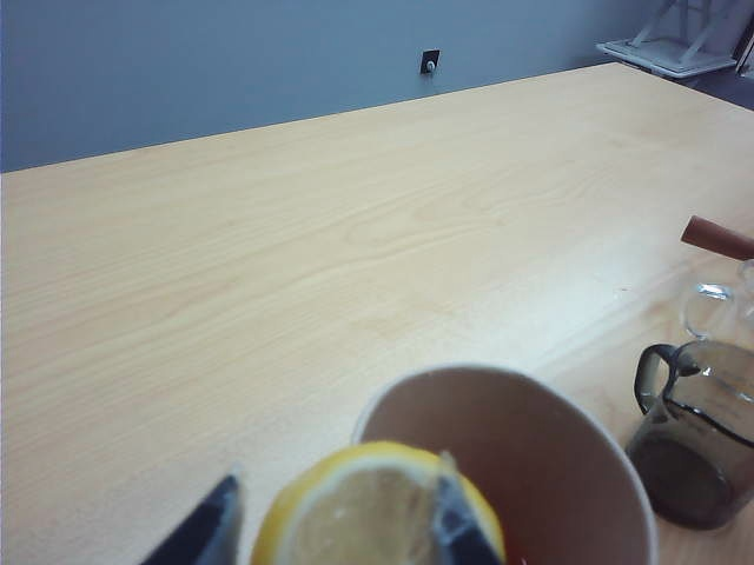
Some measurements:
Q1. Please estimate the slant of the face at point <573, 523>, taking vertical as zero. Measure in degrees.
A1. 10

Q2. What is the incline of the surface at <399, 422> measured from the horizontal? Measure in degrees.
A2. 56

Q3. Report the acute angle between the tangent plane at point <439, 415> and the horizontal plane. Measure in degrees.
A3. 66

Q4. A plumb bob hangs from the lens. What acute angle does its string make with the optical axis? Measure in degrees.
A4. 52

